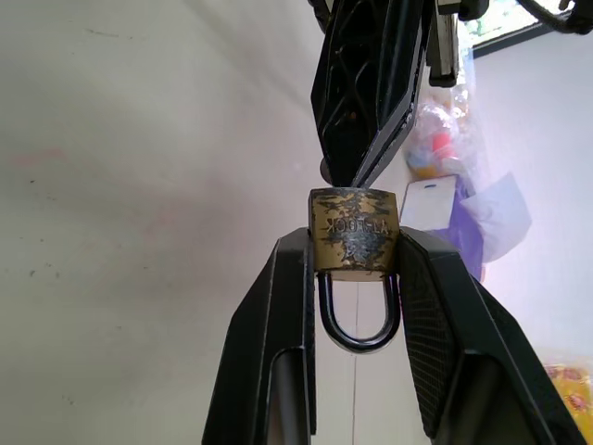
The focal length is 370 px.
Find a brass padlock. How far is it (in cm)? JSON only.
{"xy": [353, 222], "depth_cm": 9.2}
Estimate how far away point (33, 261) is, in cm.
11.0
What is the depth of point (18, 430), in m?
0.100
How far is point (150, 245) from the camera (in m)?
0.143
